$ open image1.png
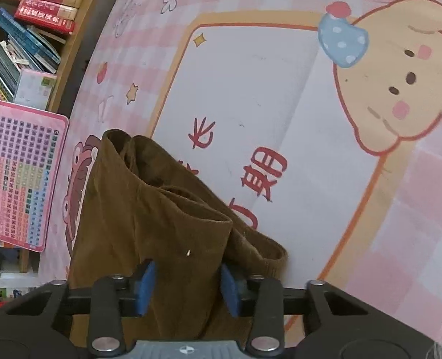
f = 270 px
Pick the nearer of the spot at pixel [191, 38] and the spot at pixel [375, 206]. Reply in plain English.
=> It's the spot at pixel [375, 206].
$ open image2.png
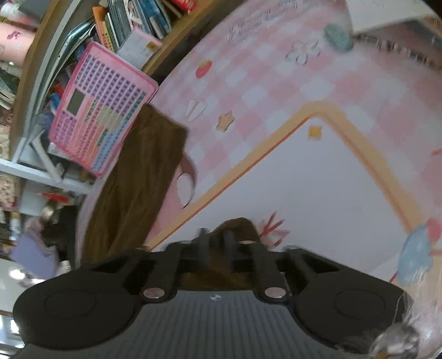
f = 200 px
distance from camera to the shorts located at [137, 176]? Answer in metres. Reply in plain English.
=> Roughly 0.331m.
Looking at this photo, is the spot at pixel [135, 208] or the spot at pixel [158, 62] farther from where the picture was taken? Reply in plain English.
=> The spot at pixel [158, 62] sits farther back.
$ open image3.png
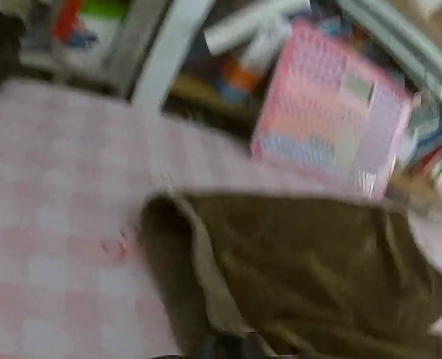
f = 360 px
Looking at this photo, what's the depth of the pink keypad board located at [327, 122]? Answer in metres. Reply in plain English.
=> It's roughly 0.548m from the lens.
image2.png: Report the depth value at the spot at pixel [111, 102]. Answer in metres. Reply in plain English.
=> I'd say 0.412m.
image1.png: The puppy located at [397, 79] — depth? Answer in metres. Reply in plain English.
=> Its depth is about 0.110m.
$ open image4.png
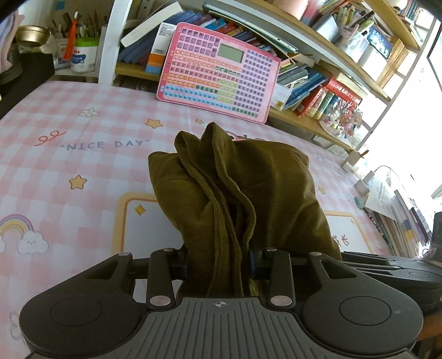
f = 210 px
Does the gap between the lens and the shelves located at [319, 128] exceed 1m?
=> no
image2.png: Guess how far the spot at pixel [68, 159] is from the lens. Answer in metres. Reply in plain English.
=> The spot at pixel [68, 159] sits about 0.523m away.
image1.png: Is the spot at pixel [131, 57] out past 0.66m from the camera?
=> no
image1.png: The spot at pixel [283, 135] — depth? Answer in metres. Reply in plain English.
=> Somewhere near 0.154m.
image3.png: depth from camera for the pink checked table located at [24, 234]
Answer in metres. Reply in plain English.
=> 0.242m from the camera.
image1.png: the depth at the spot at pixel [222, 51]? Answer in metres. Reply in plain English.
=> Around 0.197m.
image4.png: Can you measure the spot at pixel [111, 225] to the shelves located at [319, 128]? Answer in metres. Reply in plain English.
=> approx 0.759m
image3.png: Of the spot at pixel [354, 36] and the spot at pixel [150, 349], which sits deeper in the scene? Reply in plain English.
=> The spot at pixel [354, 36] is the more distant one.
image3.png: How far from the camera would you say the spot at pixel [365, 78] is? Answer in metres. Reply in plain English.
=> It's 0.561m away.
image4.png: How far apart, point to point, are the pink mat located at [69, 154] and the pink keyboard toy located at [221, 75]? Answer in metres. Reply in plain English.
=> 0.400m
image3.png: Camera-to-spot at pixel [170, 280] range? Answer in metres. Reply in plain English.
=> Roughly 0.273m.
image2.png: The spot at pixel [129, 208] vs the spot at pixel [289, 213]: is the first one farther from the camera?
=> yes
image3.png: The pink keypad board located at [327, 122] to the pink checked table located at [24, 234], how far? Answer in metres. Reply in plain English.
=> They're about 0.453m apart.
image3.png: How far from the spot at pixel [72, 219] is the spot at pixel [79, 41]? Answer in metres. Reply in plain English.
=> They're about 0.301m apart.
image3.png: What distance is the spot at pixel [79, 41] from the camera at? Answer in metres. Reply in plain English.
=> Depth: 0.458m.
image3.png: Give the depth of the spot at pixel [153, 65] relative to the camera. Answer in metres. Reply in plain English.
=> I'd estimate 0.453m.
